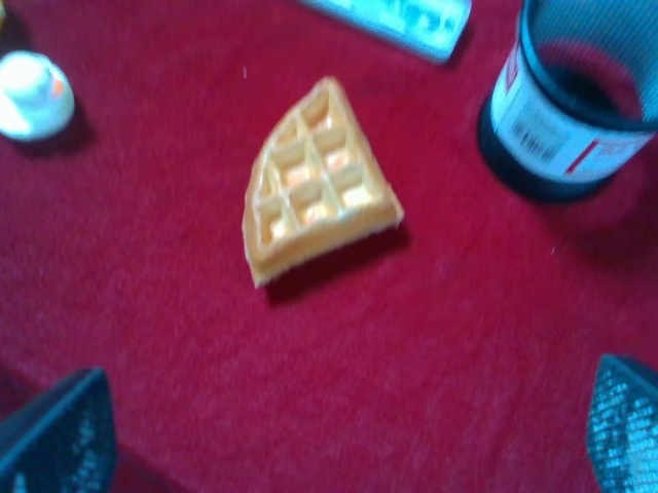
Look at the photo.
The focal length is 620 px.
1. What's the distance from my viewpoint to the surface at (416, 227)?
Around 338 mm
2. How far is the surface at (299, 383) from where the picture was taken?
Around 315 mm
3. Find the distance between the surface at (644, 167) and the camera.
Around 348 mm
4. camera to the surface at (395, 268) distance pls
Around 332 mm
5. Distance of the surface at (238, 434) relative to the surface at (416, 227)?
Around 143 mm
